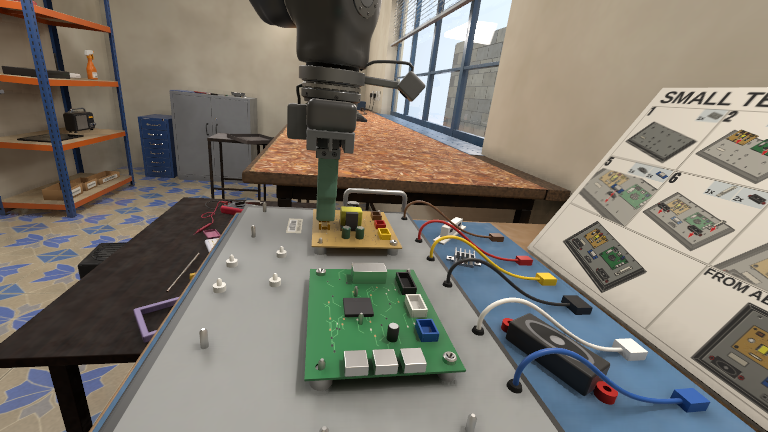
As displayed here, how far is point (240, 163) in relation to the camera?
3.695 metres

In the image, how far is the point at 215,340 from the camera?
23.2 cm

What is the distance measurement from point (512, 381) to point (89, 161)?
14.213 feet

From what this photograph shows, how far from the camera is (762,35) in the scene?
0.431m

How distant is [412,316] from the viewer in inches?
10.24

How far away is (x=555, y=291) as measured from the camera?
0.409 m

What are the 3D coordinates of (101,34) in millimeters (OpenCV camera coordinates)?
(-2850, -1831, 3420)

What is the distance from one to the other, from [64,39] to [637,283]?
4283 mm

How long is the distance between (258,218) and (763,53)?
68.0 centimetres

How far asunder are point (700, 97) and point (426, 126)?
1641 millimetres

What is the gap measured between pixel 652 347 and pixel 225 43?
4361mm

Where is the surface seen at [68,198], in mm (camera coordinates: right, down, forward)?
(-2260, -125, 2428)

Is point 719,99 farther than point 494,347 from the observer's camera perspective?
Yes

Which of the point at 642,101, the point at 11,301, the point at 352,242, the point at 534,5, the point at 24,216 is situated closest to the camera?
the point at 352,242

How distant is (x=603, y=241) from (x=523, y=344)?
235 mm

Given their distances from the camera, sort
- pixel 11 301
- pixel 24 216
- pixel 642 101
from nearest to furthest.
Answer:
1. pixel 642 101
2. pixel 11 301
3. pixel 24 216

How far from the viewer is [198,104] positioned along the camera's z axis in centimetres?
342.8

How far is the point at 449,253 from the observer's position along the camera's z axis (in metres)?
0.480

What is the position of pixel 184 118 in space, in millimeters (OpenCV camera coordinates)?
(-2030, -992, 3449)

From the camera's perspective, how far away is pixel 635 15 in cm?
60.7

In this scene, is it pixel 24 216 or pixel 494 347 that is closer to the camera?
pixel 494 347

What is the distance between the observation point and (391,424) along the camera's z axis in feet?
0.612
